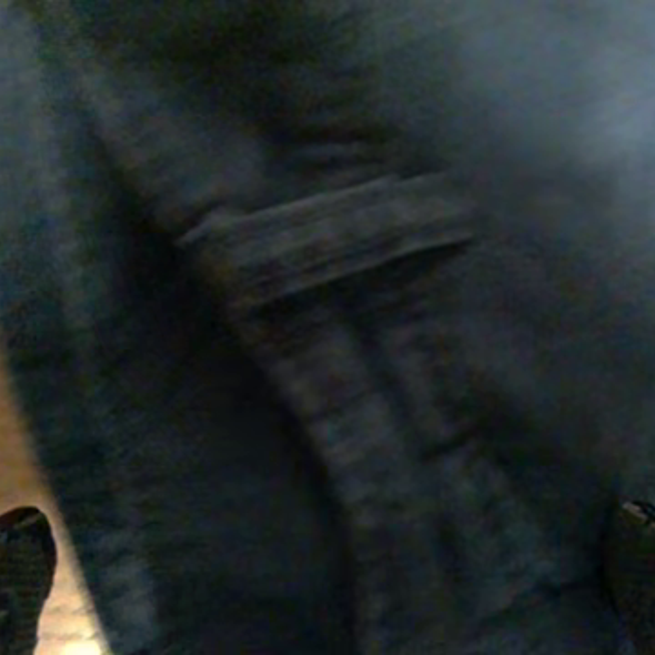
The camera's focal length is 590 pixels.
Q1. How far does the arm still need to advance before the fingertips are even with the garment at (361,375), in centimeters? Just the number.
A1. 3.4

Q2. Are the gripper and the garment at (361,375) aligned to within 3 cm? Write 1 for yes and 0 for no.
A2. 1

